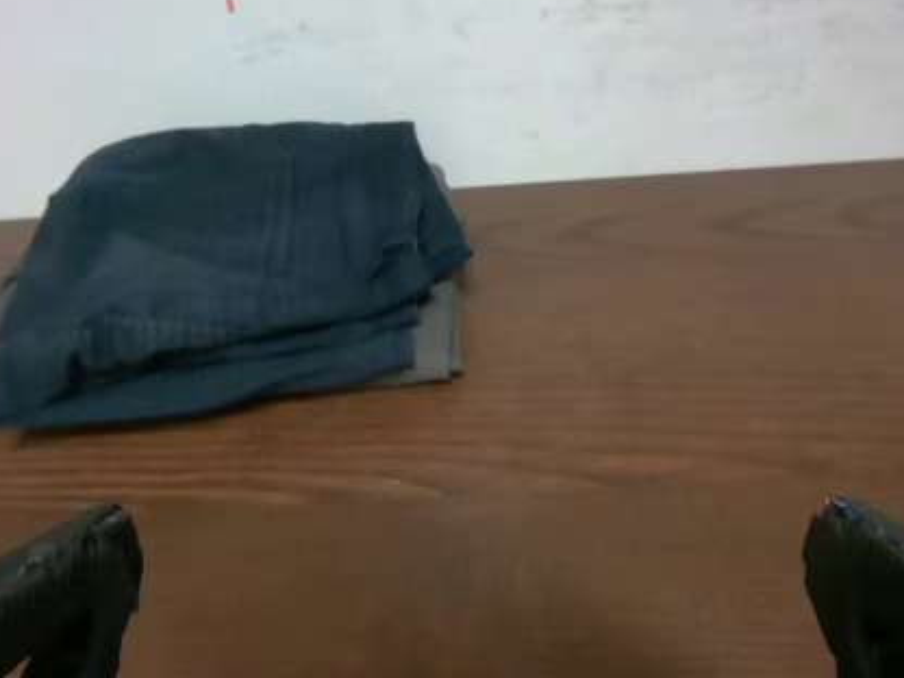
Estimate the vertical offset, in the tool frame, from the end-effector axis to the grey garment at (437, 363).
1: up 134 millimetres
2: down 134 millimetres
2
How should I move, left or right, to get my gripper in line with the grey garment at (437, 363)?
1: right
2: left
2
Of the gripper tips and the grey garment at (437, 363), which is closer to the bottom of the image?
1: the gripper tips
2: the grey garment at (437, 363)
1
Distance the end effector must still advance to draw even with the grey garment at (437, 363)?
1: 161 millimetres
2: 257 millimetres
2
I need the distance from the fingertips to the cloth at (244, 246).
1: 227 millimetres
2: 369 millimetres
2
